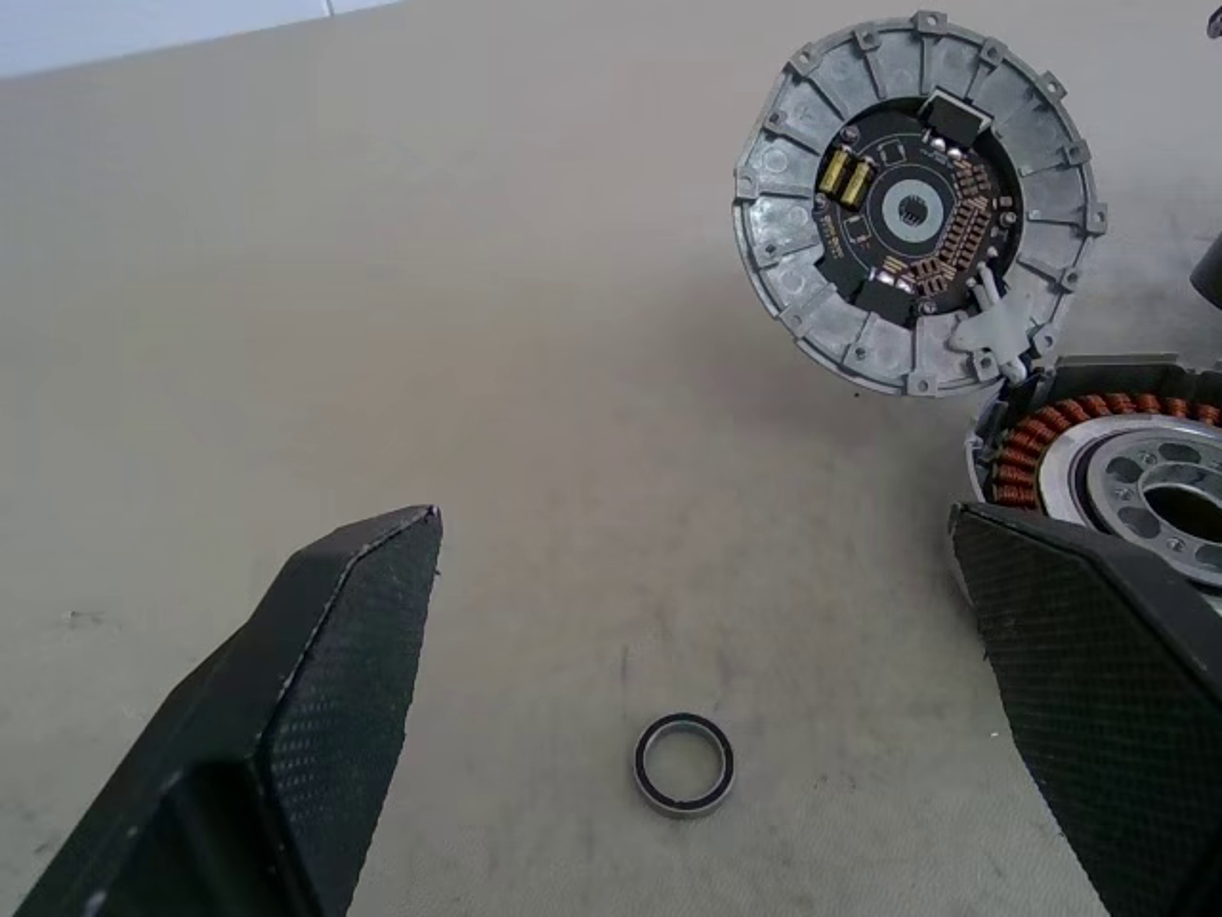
### Depth to the round grey metal lid at (919, 211), please.
A) 7.6 centimeters
B) 11.4 centimeters
C) 17.1 centimeters
C) 17.1 centimeters

### Quick check: the round grey metal lid at (919, 211) wider than 5 centimeters?
A) No
B) Yes
B) Yes

